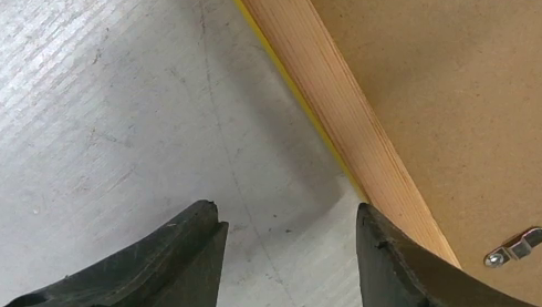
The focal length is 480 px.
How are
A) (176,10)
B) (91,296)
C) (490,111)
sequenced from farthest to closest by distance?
(490,111), (176,10), (91,296)

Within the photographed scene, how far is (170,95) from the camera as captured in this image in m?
0.142

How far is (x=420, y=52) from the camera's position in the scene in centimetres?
14.7

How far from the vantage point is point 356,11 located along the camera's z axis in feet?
0.459

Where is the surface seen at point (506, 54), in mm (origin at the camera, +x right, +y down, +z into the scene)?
(77, -32, 152)

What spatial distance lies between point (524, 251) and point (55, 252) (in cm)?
16.8

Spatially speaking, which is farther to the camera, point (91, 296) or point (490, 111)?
point (490, 111)

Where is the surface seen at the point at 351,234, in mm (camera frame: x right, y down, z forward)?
(29, 29, 169)

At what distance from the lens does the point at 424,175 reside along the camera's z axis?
16.2 centimetres

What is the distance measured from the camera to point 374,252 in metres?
0.105

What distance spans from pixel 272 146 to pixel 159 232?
51 millimetres

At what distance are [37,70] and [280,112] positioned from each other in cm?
6.9

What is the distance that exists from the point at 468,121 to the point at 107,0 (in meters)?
0.117

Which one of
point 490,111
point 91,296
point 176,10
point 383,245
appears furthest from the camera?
point 490,111

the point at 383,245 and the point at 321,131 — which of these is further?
the point at 321,131

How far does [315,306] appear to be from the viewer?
0.576 feet

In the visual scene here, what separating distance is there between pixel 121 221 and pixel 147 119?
0.034 meters

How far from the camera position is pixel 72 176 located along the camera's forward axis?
144mm

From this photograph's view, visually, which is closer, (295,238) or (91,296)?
(91,296)

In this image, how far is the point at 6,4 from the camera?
4.98 inches

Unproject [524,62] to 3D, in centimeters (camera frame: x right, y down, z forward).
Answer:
(8.5, -3.0, 15.4)

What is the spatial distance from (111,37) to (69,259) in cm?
7.0

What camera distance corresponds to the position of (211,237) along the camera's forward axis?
0.132 m
